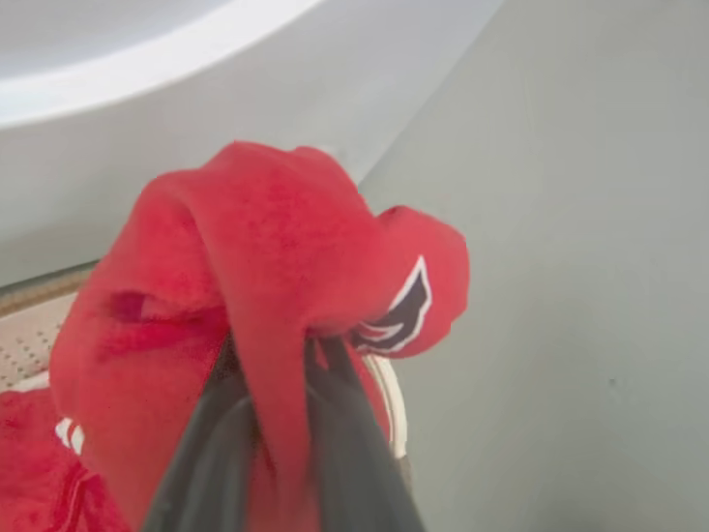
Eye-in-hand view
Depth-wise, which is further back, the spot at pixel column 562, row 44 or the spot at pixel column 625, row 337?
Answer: The spot at pixel column 562, row 44.
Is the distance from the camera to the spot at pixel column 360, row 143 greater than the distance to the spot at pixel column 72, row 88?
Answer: Yes.
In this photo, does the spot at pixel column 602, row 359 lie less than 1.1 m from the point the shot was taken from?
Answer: Yes.
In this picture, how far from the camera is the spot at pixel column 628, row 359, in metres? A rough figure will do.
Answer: ~0.60 m.
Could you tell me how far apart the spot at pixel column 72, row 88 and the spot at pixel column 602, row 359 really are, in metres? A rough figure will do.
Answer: ~0.60 m.
